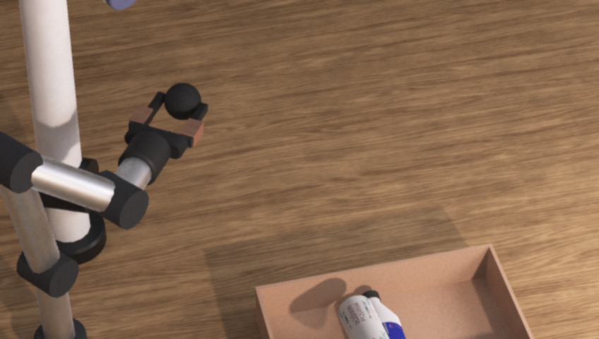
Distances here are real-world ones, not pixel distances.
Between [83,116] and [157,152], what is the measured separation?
574 mm

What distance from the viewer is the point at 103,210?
208.3cm

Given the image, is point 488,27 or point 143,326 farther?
point 488,27

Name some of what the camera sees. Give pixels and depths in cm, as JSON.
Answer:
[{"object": "ball", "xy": [181, 101], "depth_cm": 226.3}]

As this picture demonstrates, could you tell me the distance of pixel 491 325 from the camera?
2.349m

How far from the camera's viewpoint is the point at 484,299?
238.7cm

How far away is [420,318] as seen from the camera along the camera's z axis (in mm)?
2360

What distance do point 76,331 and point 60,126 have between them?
1.027 ft

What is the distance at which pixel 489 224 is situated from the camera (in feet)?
8.223

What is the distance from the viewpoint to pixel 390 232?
2.494m

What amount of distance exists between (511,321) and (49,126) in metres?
0.764

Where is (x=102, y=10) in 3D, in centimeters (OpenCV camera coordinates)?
(-37.9, -30.7, 291.1)

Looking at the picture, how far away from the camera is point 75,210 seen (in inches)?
93.03

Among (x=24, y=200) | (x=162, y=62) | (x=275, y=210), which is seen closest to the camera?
(x=24, y=200)

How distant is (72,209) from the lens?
2363 mm

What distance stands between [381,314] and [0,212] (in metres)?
0.686

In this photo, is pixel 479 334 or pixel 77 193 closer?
pixel 77 193

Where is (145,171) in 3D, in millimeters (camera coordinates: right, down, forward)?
(-217, 2, 2137)
